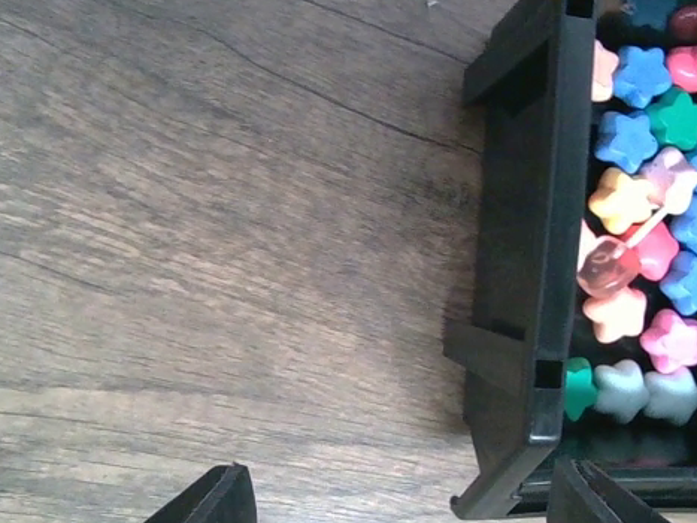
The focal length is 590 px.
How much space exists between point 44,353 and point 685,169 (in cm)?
23.0

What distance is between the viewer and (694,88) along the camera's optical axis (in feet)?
0.685

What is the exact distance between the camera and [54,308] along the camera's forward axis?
19.7cm

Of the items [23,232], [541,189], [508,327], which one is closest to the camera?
[541,189]

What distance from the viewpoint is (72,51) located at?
0.653 ft

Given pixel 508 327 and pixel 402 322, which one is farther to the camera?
pixel 402 322

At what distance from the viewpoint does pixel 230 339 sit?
0.204 meters

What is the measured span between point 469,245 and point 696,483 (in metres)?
0.110

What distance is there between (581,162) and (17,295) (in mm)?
176

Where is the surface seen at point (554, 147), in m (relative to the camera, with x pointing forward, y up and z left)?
(0.135, 0.027, -0.049)

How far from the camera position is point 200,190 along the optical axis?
0.204 meters

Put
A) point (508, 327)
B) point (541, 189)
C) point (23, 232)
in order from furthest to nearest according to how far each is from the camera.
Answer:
point (23, 232) > point (508, 327) > point (541, 189)

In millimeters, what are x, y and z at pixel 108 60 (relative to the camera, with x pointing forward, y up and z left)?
(201, 66, 78)

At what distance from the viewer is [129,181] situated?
0.659 feet

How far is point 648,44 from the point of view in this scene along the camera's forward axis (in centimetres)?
20.8

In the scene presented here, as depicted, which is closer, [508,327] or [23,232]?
[508,327]

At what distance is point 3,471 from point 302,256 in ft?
0.388

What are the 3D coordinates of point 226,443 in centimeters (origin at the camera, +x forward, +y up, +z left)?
(20.3, -6.3, 4.2)

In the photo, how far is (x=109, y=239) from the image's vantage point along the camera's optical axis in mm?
200

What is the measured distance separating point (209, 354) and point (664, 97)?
0.189m

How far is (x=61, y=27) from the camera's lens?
199mm

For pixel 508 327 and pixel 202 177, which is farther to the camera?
pixel 202 177
